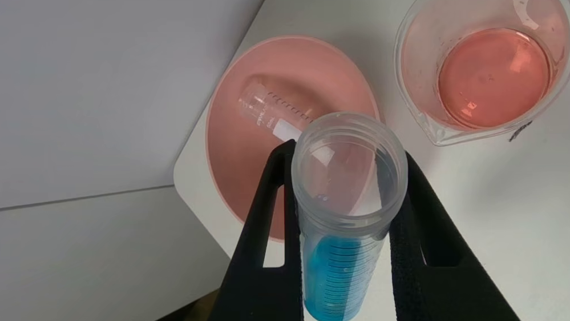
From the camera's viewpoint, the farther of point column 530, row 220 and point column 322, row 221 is point column 530, row 220.
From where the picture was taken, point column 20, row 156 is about 29.7 centimeters away.
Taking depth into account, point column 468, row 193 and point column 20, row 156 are 34.6 centimeters apart.
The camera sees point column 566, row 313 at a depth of 23.8 centimeters.
